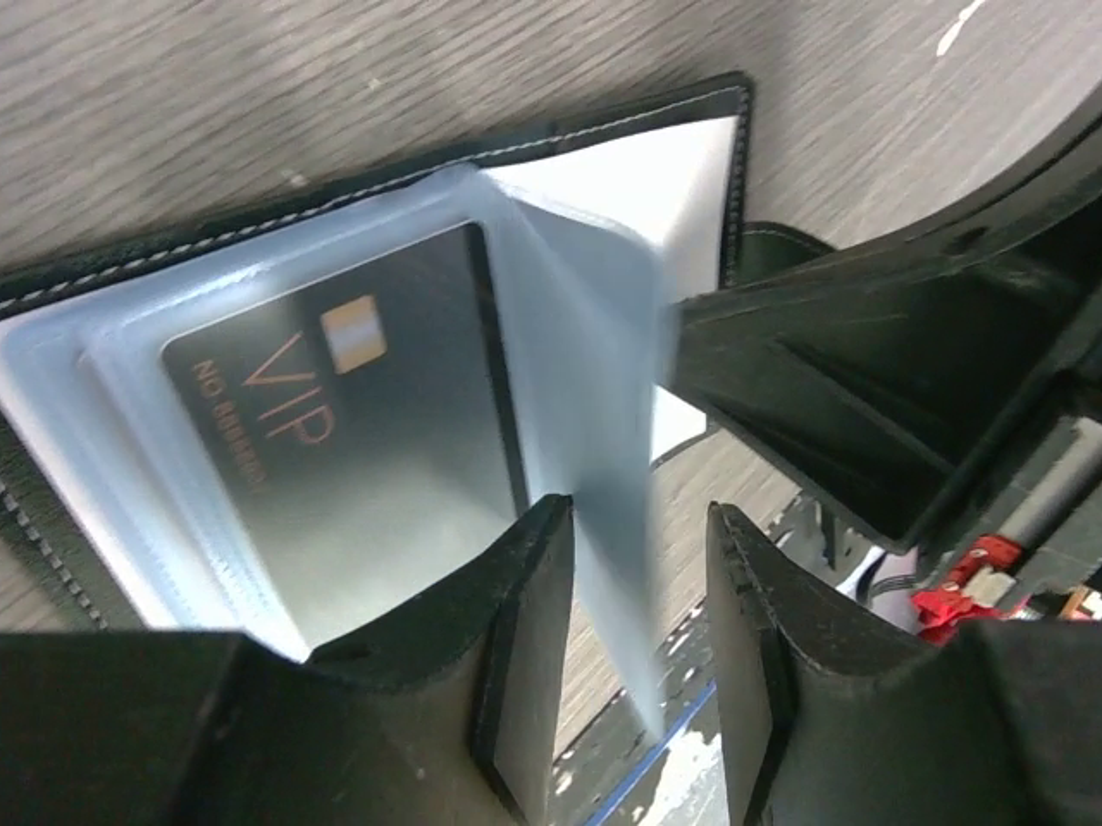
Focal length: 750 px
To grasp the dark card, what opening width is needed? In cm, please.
5.8 cm.

